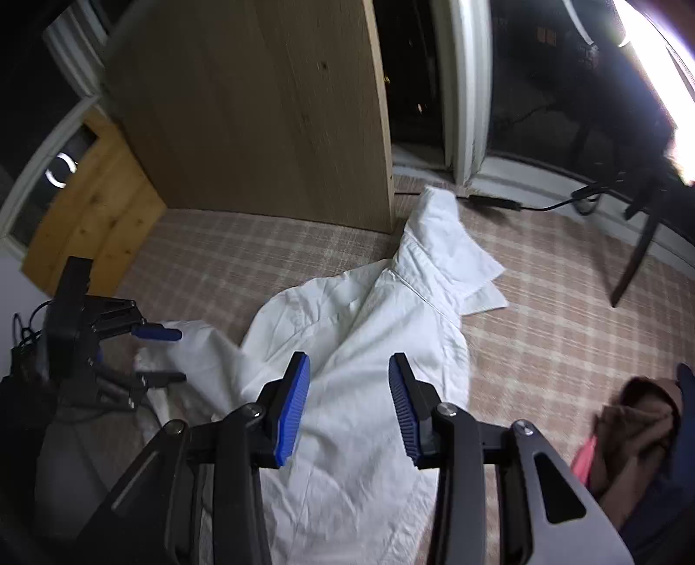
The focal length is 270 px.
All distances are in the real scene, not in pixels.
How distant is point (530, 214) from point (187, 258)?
1.761 ft

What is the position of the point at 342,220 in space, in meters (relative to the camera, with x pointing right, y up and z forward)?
(-0.006, 0.091, 0.334)

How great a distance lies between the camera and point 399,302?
26.3 cm

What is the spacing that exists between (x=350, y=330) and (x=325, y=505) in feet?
0.59

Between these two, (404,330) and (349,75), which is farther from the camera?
(404,330)

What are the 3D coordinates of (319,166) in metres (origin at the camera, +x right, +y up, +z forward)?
(-0.030, 0.138, 0.270)

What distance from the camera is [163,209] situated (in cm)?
51.1

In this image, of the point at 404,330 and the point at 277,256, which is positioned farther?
the point at 277,256

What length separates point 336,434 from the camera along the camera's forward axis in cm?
22.3

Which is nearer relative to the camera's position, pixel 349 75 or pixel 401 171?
pixel 349 75

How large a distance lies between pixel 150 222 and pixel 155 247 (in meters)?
0.09

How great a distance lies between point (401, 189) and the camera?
34.5cm

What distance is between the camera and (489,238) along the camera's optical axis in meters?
0.28

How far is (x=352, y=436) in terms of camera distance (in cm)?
21.9

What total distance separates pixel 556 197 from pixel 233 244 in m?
0.49

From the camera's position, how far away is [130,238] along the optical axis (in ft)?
1.48

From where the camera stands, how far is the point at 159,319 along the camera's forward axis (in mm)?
360
